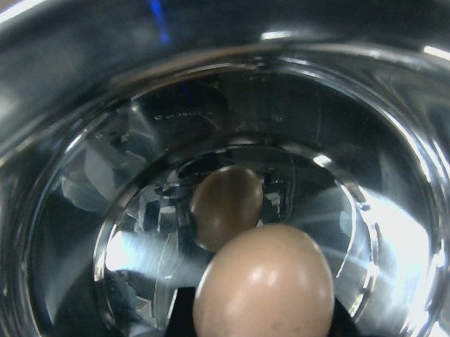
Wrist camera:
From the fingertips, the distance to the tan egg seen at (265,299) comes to 4.7 centimeters.
